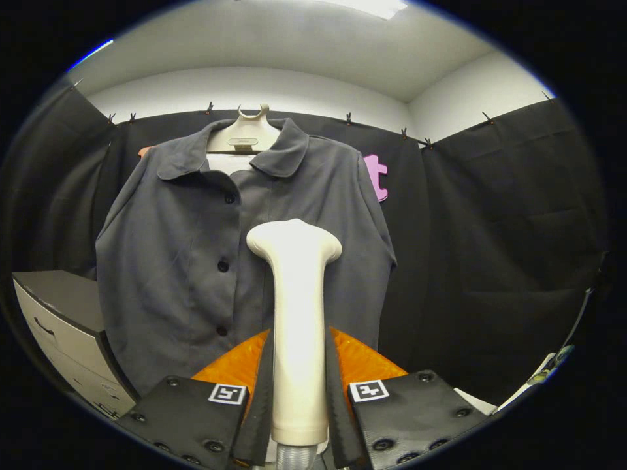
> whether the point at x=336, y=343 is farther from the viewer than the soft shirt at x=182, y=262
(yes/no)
No.
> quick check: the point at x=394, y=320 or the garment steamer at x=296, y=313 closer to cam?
The garment steamer at x=296, y=313.
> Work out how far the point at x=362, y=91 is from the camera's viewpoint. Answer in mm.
About 1723 mm.
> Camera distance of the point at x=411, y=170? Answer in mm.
About 1120 mm.
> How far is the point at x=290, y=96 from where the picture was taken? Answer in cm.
About 146.1 cm.
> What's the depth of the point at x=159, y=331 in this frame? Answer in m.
About 0.214 m.
